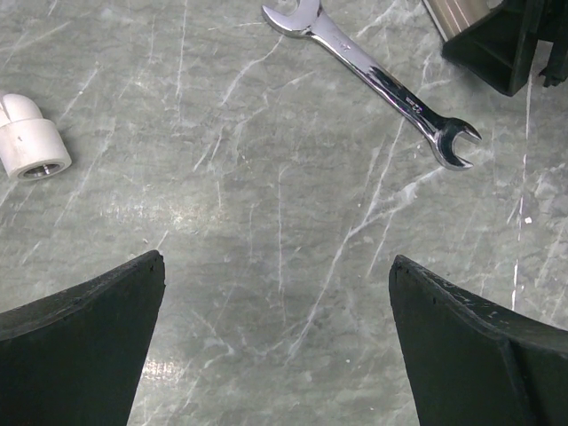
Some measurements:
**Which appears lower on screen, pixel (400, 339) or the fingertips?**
pixel (400, 339)

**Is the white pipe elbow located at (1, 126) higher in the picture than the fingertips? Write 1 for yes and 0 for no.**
1

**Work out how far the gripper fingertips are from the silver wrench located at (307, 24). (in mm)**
236

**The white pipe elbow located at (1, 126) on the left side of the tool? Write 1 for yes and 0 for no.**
1

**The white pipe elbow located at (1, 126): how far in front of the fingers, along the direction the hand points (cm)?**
11.0

